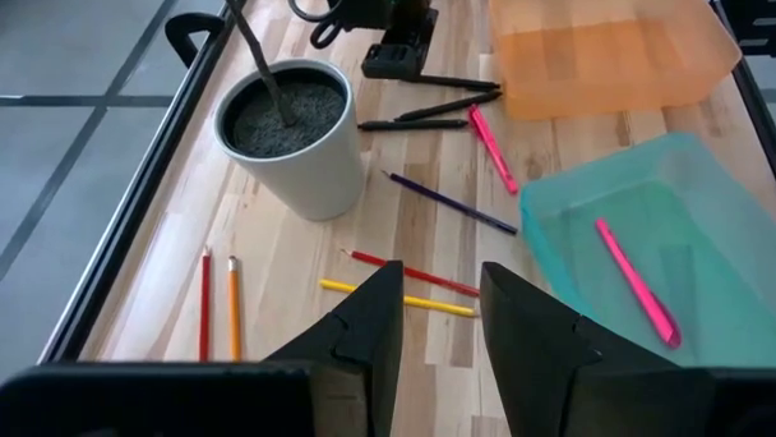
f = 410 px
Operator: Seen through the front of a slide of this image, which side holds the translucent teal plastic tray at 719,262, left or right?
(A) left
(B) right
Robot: B
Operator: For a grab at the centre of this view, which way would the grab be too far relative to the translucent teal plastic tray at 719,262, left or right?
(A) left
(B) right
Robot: A
